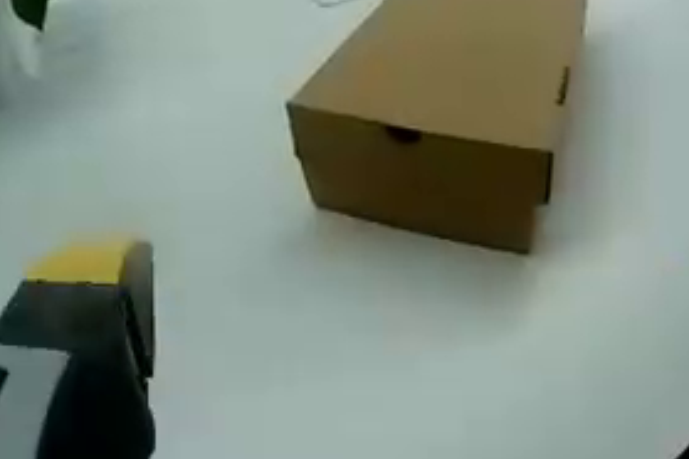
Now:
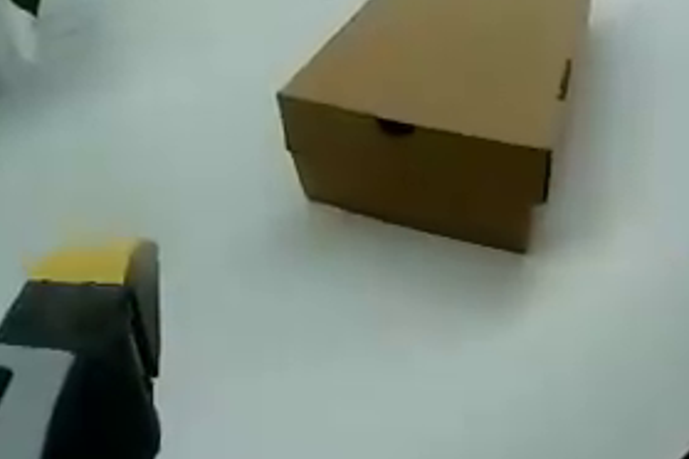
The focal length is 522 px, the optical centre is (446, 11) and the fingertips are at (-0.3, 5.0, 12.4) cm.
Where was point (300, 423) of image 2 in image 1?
[310, 423]
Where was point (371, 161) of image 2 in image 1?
[378, 168]
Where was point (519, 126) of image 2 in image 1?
[520, 130]
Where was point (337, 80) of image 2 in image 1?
[342, 90]
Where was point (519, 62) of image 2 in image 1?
[519, 71]
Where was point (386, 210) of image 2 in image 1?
[393, 216]
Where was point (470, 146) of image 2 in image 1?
[474, 151]
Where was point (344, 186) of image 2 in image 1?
[351, 193]
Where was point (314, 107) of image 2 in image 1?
[323, 115]
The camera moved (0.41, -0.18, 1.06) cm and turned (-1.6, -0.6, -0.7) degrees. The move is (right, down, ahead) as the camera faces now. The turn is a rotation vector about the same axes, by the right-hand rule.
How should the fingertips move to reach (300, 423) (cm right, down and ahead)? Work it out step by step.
In image 1: (310, 423)
Lens distortion: large, but it mostly cancels out here
With the camera's turn undone = (310, 423) rotated by (1.6, 0.6, 0.7) degrees = (314, 397)
Shift in y = 397 - 423 = -26 px
Pixels from centre = 397 - 11 = 386 px
Depth = (focal length * move down - pixels from centre * move ahead) / shift = (522 * (-0.18) - 386 * 1.06) / (-26) = (-93.96 - 409.16) / (-26) = -503.12 / (-26) = 19.4 cm
Right of the camera ~ -7.3 cm
Down from the camera ~ 20.7 cm
From the fingertips = (right, down, depth) - fingertips = (-7.3, 20.7, 19.4) - (-0.3, 5.0, 12.4) = (-7.0, 15.7, 7.0) cm
Is that point where the fingertips would close? no
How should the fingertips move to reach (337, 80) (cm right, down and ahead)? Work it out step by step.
In image 1: (342, 90)
Lens distortion: too large to triangulate
Estimated depth ~ 29.5 cm
Right of the camera ~ -6.3 cm
Down from the camera ~ 4.0 cm
From the fingertips = (right, down, depth) - fingertips = (-6.3, 4.0, 29.5) - (-0.3, 5.0, 12.4) = (-6.0, -1.0, 17.1) cm
Is that point where the fingertips would close? no
